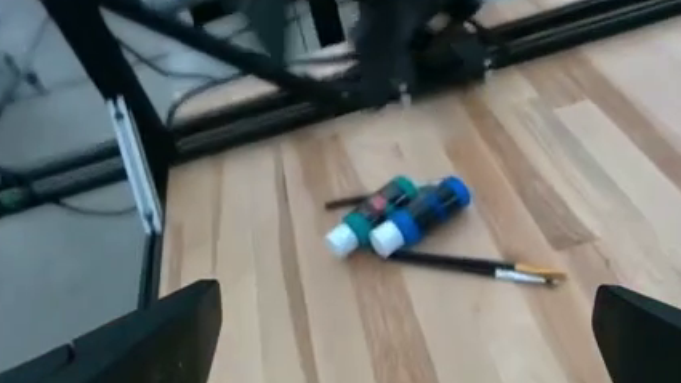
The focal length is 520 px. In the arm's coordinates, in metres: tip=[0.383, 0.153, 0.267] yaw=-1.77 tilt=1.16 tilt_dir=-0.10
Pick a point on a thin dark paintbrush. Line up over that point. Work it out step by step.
Thin dark paintbrush: pixel (465, 265)
Spot straight below the gripper: below the picture
Offset right in the picture ≈ 0.020 m
Offset up in the picture ≈ 0.230 m
Picture right, in the arm's axes = (cos(yaw), sin(yaw)) = (cos(-1.77), sin(-1.77)) = (-0.198, -0.980)
Picture up, in the arm's axes = (-sin(yaw), cos(yaw)) = (0.980, -0.198)
Move = offset right × picture right + offset up × picture up = 0.020 × (-0.198, -0.980) + 0.230 × (0.980, -0.198) = (0.221, -0.065) m
New position = tip + move = (0.383, 0.153) + (0.221, -0.065) = (0.604, 0.088) m
Distance to move = √(0.221² + (-0.065)²) = 0.230 m
Lined up already (within 0.02 m)? 0.230 ≥ 0.02, so no
